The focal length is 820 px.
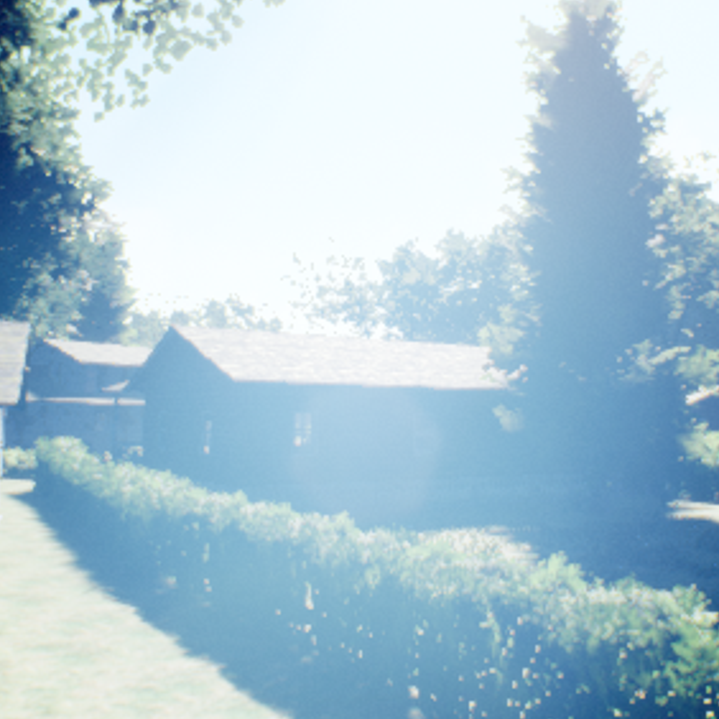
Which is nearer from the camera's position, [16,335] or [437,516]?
[16,335]

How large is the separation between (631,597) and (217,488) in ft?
71.1

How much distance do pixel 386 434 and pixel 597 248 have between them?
1057cm

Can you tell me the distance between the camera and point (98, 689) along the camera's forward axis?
35.1ft

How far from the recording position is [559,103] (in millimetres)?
30148

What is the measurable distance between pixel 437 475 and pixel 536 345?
632 centimetres

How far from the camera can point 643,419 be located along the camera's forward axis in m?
28.1

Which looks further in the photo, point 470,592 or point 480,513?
point 480,513

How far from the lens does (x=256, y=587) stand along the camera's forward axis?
1308 centimetres

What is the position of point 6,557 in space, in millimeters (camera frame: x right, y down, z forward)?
(-8355, 4592, 20287)

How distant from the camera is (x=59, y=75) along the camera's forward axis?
4038cm

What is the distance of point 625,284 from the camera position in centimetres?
2900

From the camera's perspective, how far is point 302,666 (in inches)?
458

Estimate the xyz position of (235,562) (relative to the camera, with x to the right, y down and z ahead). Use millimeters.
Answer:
(-1948, 3182, 13528)

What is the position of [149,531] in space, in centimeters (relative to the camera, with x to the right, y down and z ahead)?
(-444, 358, 1800)

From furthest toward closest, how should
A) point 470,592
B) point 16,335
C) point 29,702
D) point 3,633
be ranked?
point 16,335, point 3,633, point 29,702, point 470,592

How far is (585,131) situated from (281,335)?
1461 centimetres

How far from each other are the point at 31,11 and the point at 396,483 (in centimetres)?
2012

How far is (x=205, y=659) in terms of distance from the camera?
39.3 ft

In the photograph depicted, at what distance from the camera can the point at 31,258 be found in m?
38.9

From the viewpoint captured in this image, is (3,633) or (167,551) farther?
(167,551)

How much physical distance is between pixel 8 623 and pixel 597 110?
86.4ft

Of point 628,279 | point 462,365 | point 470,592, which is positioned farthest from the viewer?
point 462,365
